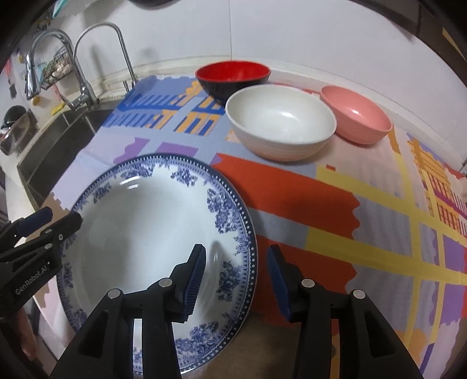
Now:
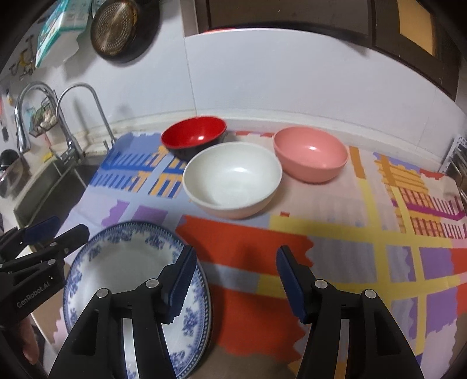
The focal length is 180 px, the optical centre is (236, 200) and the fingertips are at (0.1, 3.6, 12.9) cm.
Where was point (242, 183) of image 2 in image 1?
[289, 126]
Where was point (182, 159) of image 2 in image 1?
[217, 97]
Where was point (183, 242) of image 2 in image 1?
[222, 177]
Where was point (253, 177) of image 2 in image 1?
[301, 122]
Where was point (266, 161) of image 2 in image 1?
[316, 109]
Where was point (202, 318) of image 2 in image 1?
[247, 276]
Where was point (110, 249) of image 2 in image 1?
[123, 188]
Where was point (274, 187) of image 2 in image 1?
[326, 135]
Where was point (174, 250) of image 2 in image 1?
[210, 187]
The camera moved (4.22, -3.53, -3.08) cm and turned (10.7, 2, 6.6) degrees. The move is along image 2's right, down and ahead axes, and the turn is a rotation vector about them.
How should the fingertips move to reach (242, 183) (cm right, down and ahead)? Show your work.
In image 1: (289, 126)
Lens distortion: small
Without the rotation = (289, 126) rotated by (-10.7, -2, -6.6) degrees = (273, 159)
Disparity in x = 273 − 242 = 31 px
Pixels from centre = 273 − 236 = 37 px
Depth = (focal length × move right − pixels from centre × move ahead) / disparity = (180 × 4.22 − 37 × (-3.08)) / 31 = (759.6 − (-113.96)) / 31 = 873.56 / 31 = 28.2 cm
Right of the camera = (x − centre x) × depth / focal length = (242 − 236) × 28.2 / 180 = 0.9 cm
Down from the camera = (y − centre y) × depth / focal length = (183 − 200) × 28.2 / 180 = -2.7 cm
From the fingertips = (right, down, depth) − fingertips = (0.9, -2.7, 28.2) − (0.1, 3.6, 12.9) = (0.8, -6.3, 15.3) cm
Would closing now pinch that exact spot? no
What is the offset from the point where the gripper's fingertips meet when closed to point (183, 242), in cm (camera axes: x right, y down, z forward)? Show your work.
In image 1: (222, 177)
Lens distortion: too large to triangulate
Depth ≈ 19.4 cm
Right of the camera ≈ -6.0 cm
Down from the camera ≈ 4.7 cm
From the fingertips = (right, down, depth) − fingertips = (-6.0, 4.7, 19.4) − (0.1, 3.6, 12.9) = (-6.1, 1.1, 6.5) cm
Would closing now pinch that exact spot? no
